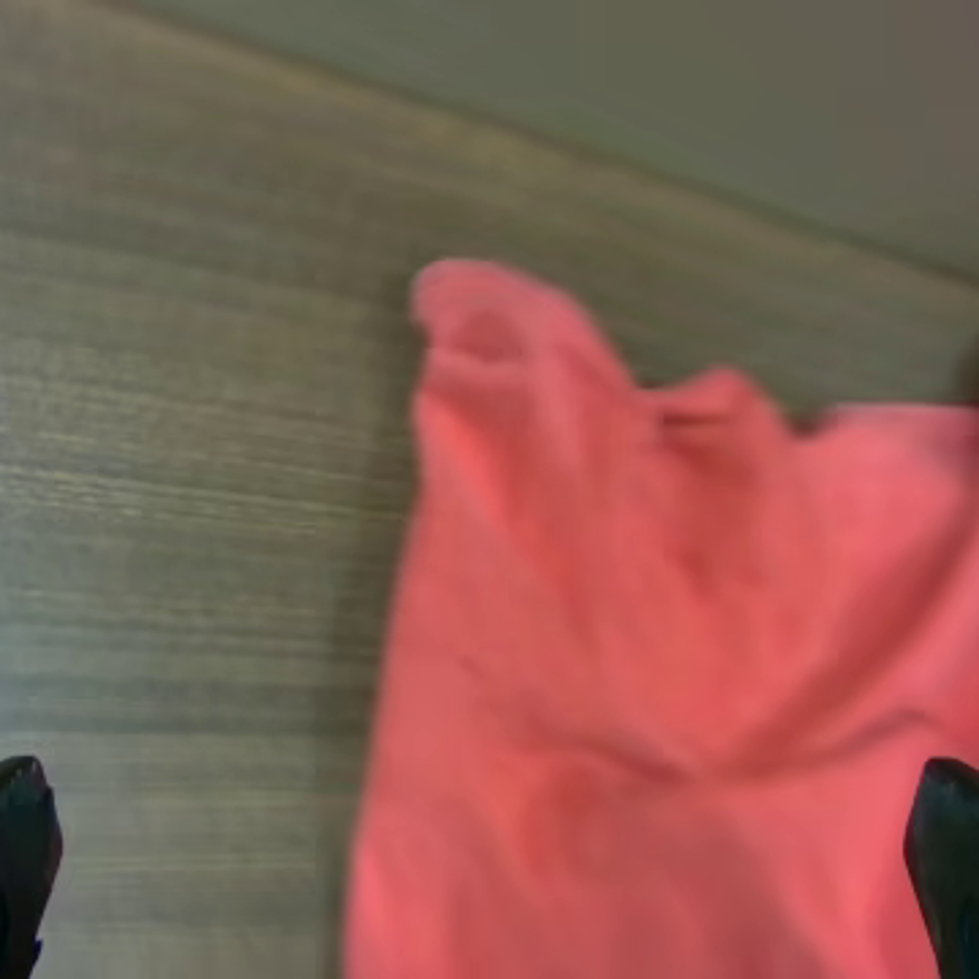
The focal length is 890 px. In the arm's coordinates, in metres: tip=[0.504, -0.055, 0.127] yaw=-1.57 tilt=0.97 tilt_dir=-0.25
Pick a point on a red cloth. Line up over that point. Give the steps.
Red cloth: pixel (735, 610)
Where the gripper would land: (287, 872)
Error right in the image ≈ 0.136 m
Error up in the image ≈ 0.083 m
Image right, in the arm's axes = (cos(yaw), sin(yaw)) = (cos(-1.57), sin(-1.57)) = (0.001, -1.000)
Image up, in the arm's axes = (-sin(yaw), cos(yaw)) = (1.000, 0.001)
Move = error right · image right + error up · image up = 0.136 · (0.001, -1.000) + 0.083 · (1.000, 0.001) = (0.083, -0.136) m
Target = tip + move = (0.504, -0.055) + (0.083, -0.136) = (0.587, -0.191) m
Distance to move = √(0.083² + (-0.136)²) = 0.159 m
Lined up before moving (within 0.02 m)? 0.159 ≥ 0.02, so no
